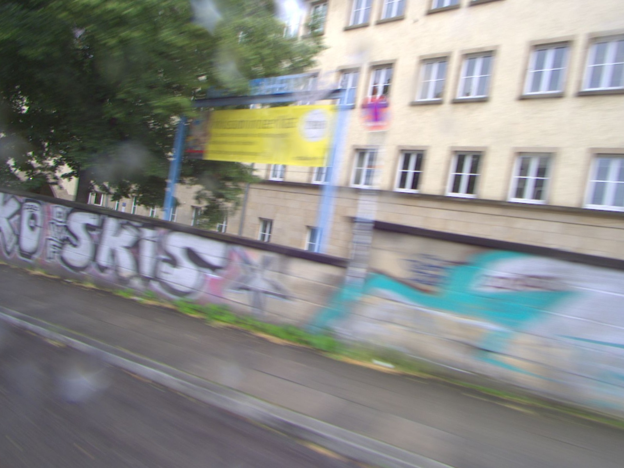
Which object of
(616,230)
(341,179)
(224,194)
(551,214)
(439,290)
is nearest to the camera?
(439,290)

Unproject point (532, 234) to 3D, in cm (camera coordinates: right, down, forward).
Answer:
(784, 2, 1361)

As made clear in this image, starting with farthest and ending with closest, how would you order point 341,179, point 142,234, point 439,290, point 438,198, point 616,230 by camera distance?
1. point 341,179
2. point 438,198
3. point 616,230
4. point 142,234
5. point 439,290

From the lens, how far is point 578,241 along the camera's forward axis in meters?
12.8

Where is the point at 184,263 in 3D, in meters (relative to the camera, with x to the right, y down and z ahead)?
(-2.09, 0.47, 6.33)

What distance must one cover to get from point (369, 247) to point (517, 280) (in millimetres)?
1740

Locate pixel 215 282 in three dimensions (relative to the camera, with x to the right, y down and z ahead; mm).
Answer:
(-1508, 733, 6018)

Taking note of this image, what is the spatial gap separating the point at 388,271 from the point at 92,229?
577 centimetres

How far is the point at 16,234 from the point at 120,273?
11.5 ft

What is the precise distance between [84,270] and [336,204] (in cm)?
1266

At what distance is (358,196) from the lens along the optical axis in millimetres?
17960

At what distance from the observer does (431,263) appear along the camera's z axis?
4626 mm

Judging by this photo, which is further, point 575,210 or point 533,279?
point 575,210

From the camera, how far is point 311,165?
6.51 metres

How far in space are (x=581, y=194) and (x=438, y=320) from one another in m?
11.5

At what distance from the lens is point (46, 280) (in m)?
7.70

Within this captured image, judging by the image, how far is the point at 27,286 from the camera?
276 inches

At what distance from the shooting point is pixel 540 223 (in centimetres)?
1350

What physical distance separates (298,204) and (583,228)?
12.3 meters

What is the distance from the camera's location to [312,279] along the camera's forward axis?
530 centimetres

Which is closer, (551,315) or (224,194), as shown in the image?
(551,315)

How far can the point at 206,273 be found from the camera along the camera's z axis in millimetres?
6131

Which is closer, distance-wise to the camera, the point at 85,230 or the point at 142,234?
the point at 142,234
